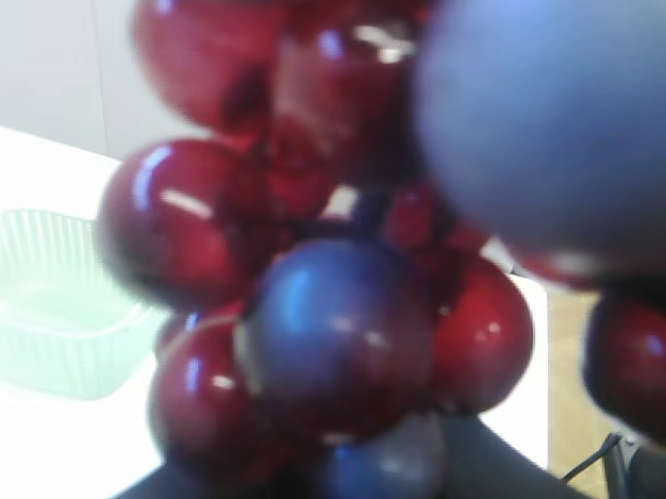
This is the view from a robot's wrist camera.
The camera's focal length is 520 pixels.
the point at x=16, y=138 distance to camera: 85.6 centimeters.
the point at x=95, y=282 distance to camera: 56.6 centimeters.
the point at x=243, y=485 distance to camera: 6.6 centimeters.
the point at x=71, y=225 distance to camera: 54.2 centimeters.
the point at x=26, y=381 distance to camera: 46.6 centimeters.
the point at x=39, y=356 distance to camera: 42.9 centimeters.
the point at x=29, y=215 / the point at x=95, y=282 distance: 9.4 centimeters.
